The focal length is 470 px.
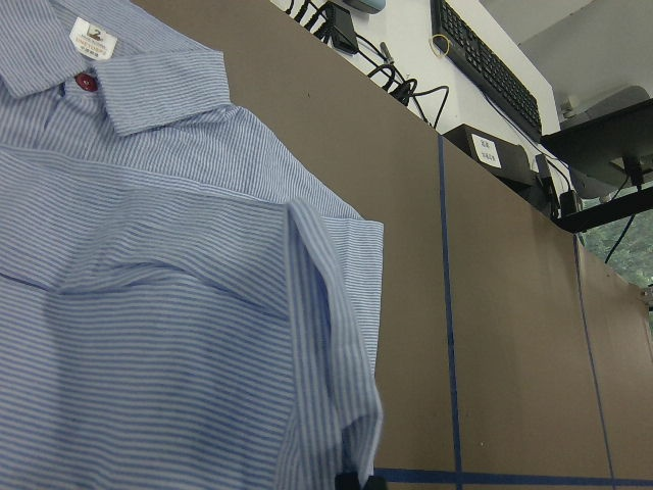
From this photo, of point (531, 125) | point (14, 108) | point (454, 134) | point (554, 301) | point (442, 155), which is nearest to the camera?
point (14, 108)

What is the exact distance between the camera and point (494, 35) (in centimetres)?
119.7

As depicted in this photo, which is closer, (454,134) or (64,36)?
(64,36)

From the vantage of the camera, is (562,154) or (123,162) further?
(562,154)

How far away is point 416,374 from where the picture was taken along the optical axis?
1.448 ft

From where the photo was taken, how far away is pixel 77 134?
0.918 ft

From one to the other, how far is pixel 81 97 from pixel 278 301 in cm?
17.1

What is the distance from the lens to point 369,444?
0.528ft

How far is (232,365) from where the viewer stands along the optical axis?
268mm

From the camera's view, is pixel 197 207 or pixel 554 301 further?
pixel 554 301

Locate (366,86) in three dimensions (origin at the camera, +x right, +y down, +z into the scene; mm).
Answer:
(44, -178, 522)

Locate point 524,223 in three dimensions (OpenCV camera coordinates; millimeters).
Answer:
(304, -38, 728)

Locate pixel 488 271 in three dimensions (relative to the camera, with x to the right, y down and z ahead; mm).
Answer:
(203, 29, 598)

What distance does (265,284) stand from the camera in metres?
0.285

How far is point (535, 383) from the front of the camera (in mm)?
599

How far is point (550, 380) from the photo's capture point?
634 mm

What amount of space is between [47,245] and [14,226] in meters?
0.018

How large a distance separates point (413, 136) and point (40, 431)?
0.471 metres

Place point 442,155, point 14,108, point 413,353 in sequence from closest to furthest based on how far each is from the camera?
point 14,108, point 413,353, point 442,155

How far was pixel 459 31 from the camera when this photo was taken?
99.9 centimetres

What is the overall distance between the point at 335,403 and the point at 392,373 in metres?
0.263

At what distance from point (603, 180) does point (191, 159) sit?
2.986 ft

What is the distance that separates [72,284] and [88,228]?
0.034m
